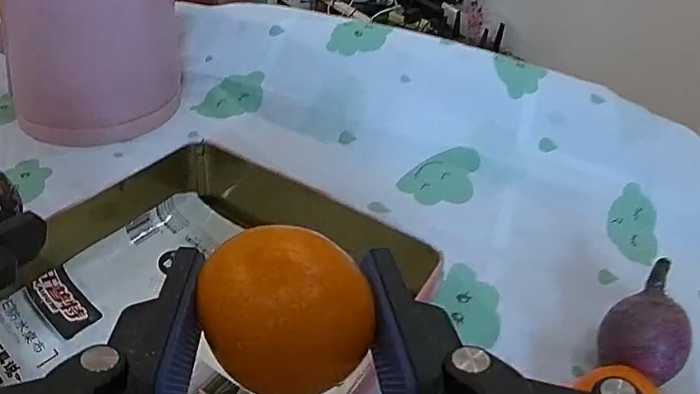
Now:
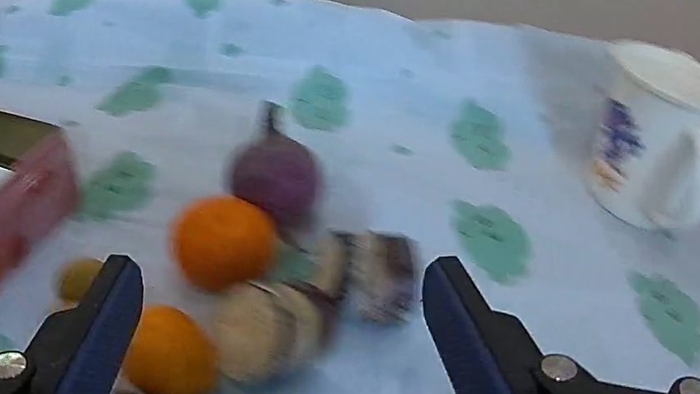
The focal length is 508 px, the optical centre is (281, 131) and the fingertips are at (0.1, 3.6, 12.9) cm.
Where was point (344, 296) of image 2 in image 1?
out of view
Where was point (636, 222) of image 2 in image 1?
out of view
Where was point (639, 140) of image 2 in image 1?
out of view
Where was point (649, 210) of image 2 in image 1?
out of view
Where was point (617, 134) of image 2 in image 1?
out of view
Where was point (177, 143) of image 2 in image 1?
[507, 257]
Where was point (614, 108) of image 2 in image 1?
out of view
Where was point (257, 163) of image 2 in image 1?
[654, 329]
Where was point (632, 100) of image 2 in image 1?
out of view
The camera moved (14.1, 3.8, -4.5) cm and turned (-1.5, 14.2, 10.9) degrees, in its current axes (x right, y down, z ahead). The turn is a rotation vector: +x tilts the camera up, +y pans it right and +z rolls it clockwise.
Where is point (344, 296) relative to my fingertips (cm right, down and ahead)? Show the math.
In image 1: out of view, so can't triangulate
Depth ~ 19.9 cm
Right of the camera ~ 2.6 cm
Down from the camera ~ 6.7 cm
Offset = (right, down, depth) - fingertips = (2.6, 6.7, 19.9) - (0.1, 3.6, 12.9) = (2.5, 3.1, 7.0) cm
Would the fingertips close on that exact spot? no
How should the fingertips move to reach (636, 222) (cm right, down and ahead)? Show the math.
In image 1: out of view, so can't triangulate
Depth ~ 26.2 cm
Right of the camera ~ 22.7 cm
Down from the camera ~ 5.8 cm
Offset = (right, down, depth) - fingertips = (22.7, 5.8, 26.2) - (0.1, 3.6, 12.9) = (22.6, 2.2, 13.3) cm
Would the fingertips close on that exact spot? no
